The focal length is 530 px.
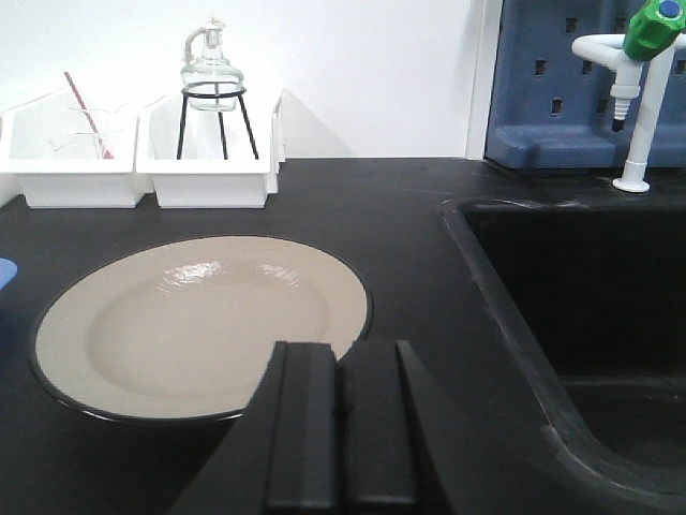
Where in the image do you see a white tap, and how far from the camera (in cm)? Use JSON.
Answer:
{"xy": [647, 111], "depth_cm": 66.5}

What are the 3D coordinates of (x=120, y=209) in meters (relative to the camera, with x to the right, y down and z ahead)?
(-0.276, -0.038, 0.661)

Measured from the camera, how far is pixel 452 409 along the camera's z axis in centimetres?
9.2

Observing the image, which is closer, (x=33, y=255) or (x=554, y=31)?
(x=33, y=255)

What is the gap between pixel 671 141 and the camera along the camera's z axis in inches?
29.77

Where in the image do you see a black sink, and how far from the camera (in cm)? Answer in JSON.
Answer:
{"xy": [579, 311], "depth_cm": 72.8}

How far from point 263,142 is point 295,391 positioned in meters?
0.566

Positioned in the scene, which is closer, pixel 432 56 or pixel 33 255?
pixel 33 255

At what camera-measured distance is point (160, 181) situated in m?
0.639

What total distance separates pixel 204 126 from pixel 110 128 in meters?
0.143

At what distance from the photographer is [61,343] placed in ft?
1.117

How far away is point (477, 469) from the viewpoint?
0.243 feet

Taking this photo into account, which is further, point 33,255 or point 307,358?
point 33,255

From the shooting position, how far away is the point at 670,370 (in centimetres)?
77.6

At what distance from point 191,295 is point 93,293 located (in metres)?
0.070

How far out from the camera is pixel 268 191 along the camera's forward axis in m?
0.702

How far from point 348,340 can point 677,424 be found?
60.2 centimetres

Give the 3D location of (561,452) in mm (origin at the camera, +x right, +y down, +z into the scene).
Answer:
(129, 126, 318)

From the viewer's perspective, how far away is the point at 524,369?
1.268ft
